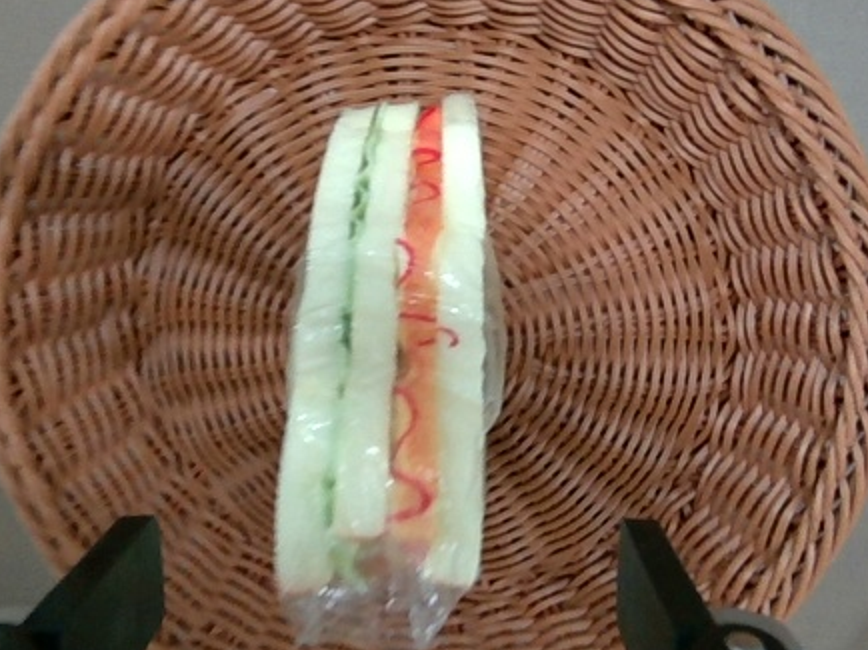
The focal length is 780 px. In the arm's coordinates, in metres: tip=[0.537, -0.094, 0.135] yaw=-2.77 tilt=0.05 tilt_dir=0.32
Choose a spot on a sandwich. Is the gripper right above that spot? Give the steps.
Sandwich: pixel (389, 363)
Going straight down, the gripper lands at: (402, 503)
Offset right in the image ≈ -0.004 m
Offset up in the image ≈ 0.027 m
Image right, in the arm's axes = (cos(yaw), sin(yaw)) = (cos(-2.77), sin(-2.77)) = (-0.932, -0.363)
Image up, in the arm's axes = (-sin(yaw), cos(yaw)) = (0.363, -0.932)
Move = offset right × image right + offset up × image up = -0.004 × (-0.932, -0.363) + 0.027 × (0.363, -0.932) = (0.014, -0.024) m
Goal = tip + move = (0.537, -0.094) + (0.014, -0.024) = (0.551, -0.118) m
Length of the move = √(0.014² + (-0.024)²) = 0.028 m
Lined up (within 0.02 m)? 0.028 ≥ 0.02, so no
